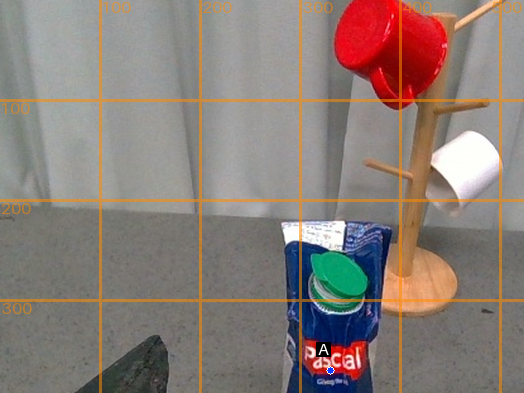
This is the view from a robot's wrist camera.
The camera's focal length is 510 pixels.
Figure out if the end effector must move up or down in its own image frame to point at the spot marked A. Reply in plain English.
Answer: To face the spot marked A head-on, the arm should shift in its camera frame down.
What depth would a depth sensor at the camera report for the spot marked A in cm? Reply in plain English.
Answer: The range from the camera to the spot marked A is 26.8 cm.
